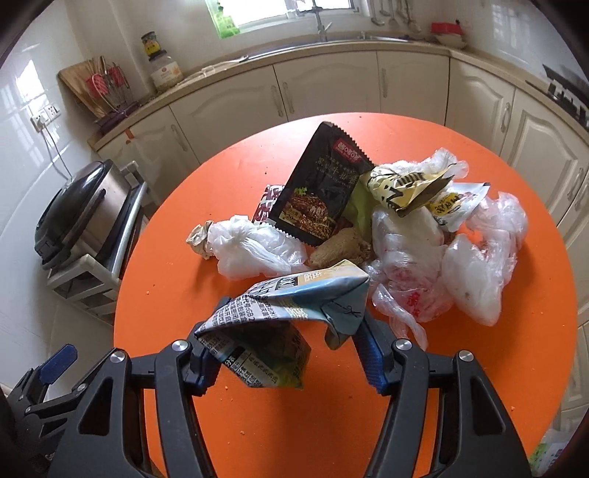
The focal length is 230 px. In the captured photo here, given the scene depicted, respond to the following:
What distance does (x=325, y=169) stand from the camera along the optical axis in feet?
0.506

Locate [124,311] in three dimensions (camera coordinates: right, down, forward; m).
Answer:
(-0.192, 0.082, 0.203)

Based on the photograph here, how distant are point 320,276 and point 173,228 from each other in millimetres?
243

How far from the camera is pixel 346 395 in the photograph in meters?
0.120

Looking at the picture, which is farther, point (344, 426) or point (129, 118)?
point (129, 118)

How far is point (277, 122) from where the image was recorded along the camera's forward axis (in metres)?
0.844

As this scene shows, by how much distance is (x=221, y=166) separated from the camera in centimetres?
32.8

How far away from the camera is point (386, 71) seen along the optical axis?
68.0 cm

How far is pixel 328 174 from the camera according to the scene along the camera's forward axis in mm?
155

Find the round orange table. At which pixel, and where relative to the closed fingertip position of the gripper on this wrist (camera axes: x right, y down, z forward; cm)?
[165, 294], offset (-12.8, 1.8, 7.5)

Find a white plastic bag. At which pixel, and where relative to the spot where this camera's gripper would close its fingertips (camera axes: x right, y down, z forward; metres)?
(254,250), offset (-0.026, -0.030, 0.035)

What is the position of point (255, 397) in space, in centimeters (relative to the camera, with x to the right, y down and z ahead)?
(-2.4, 11.1, 13.1)

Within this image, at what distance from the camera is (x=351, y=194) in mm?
158

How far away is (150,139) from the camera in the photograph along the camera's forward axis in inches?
30.48

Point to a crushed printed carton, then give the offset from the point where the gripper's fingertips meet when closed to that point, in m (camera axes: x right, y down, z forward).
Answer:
[294, 294], offset (0.001, -0.018, -0.051)

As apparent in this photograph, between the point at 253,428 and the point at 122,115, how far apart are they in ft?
3.891

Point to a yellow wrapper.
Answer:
[401,185]

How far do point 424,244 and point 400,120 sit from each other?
0.297 meters

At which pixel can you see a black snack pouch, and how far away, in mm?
(324,191), 159 mm

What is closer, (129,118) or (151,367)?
(151,367)

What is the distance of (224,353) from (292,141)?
1.036ft

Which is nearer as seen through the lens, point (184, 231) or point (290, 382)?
point (290, 382)
